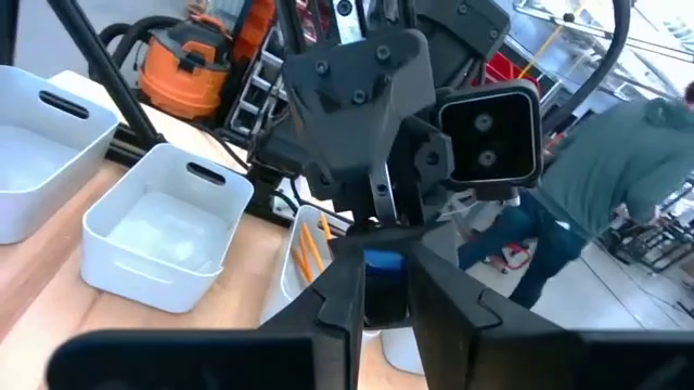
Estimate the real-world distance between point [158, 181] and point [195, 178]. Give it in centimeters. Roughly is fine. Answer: 5
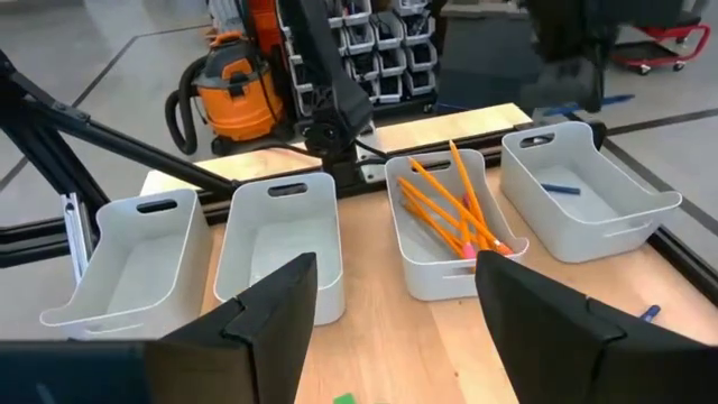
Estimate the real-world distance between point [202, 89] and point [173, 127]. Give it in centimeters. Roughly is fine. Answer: 31
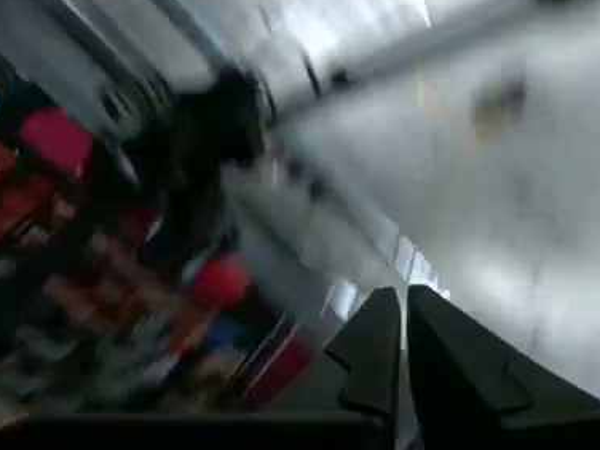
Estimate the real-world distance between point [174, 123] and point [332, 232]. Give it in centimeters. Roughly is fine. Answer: 264
